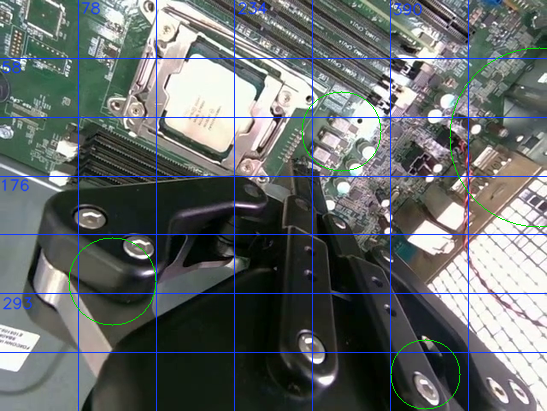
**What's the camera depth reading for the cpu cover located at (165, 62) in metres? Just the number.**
0.173

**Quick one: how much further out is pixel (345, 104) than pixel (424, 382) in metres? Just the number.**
0.126

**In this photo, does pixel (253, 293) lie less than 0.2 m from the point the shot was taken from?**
yes

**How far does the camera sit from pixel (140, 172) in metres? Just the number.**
0.207

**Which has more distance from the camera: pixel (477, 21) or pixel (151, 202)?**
pixel (477, 21)

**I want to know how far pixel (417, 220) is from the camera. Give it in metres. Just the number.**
0.203

